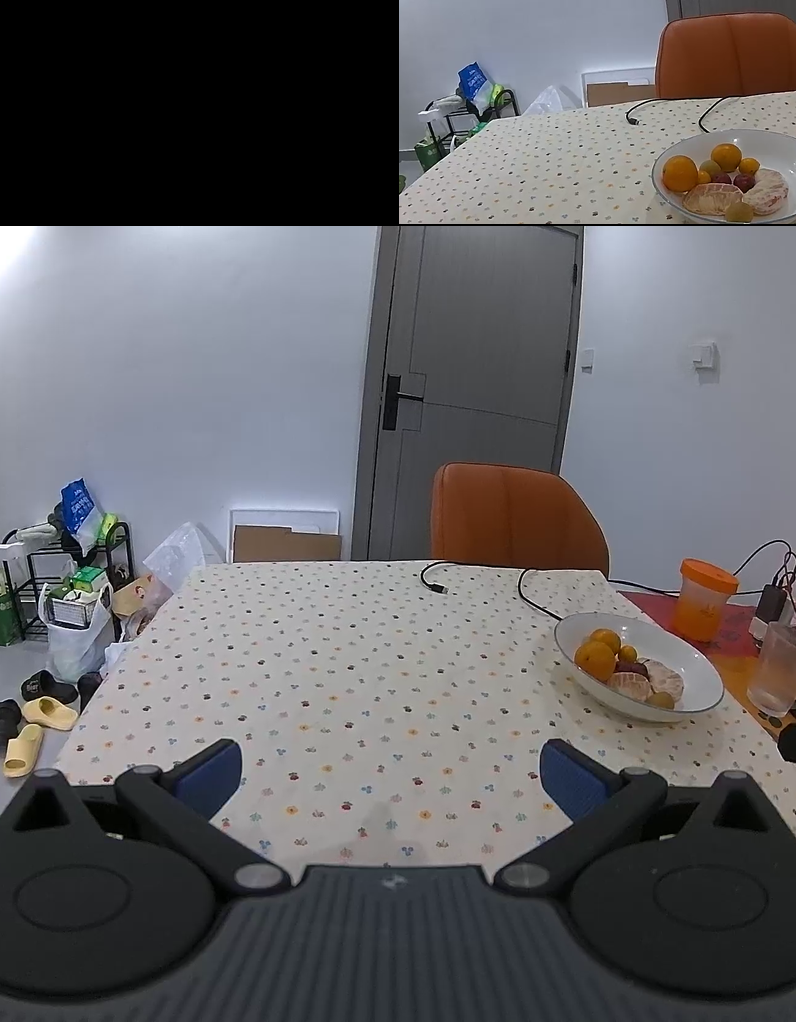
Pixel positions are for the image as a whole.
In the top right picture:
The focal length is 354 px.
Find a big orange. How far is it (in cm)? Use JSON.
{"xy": [679, 173], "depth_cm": 38.1}
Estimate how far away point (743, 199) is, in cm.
35.6
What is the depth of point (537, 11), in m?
1.871
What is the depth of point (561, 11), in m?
1.850
